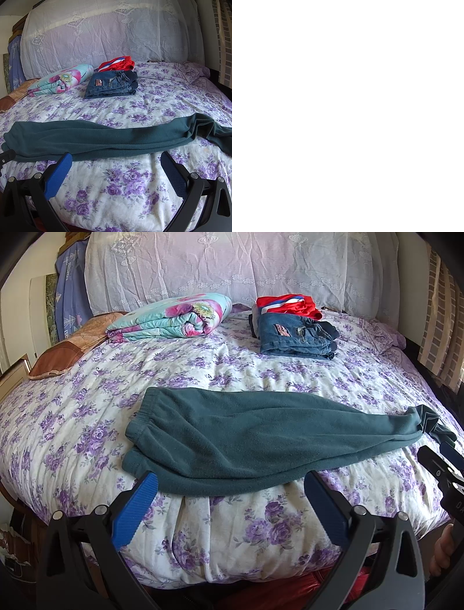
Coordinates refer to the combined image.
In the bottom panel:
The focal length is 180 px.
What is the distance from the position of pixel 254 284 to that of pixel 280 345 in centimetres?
57.1

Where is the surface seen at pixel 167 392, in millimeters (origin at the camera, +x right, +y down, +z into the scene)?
(-77, -37, 208)

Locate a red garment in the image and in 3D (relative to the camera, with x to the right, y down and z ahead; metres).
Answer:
(287, 304), at (0.201, -0.413, 0.502)

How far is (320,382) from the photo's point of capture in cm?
32.5

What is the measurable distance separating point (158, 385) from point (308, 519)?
28.7cm

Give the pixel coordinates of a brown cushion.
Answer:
[67,354]

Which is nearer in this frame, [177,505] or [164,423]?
[177,505]

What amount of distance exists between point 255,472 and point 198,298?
0.721 m

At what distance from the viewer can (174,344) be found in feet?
1.530

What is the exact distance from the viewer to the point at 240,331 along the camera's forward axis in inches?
24.11

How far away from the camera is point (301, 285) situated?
0.618 metres

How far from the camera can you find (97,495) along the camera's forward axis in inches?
5.25

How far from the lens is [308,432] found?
0.681ft

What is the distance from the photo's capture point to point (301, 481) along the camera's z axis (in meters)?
0.161

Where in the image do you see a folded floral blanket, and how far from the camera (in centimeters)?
[174,319], 49.3 centimeters

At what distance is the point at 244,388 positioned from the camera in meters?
0.307

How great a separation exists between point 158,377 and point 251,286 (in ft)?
2.466

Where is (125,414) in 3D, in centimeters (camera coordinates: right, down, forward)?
(-14.9, -1.3, 22.2)

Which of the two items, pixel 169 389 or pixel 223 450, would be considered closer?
pixel 223 450

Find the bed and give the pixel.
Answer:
[203,372]

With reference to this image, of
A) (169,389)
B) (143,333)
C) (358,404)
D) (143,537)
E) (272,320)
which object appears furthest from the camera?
(143,333)
